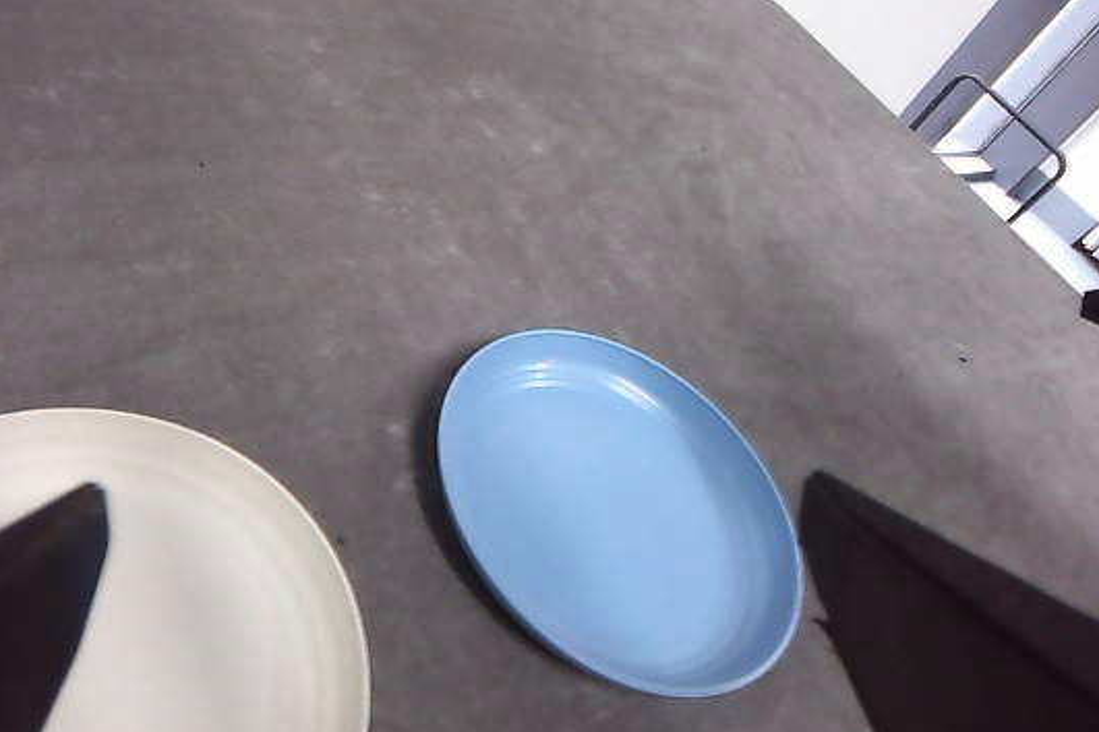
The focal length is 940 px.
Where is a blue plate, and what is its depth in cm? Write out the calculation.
Location: (619, 513)
Edge pixels: (467, 362), (770, 665)
Size in pixels = √((770 − 467)² + (665 − 362)²) = 429 px
Real size ≈ 19.6 cm
Distance from the camera = focal length × real size ÷ size in pixels = 940 × 19.6 ÷ 429 = 42.9 cm
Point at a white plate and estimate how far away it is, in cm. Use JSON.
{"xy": [224, 660], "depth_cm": 35.3}
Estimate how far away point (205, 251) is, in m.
0.495
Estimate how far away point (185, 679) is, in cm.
34.5
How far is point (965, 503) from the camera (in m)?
0.613
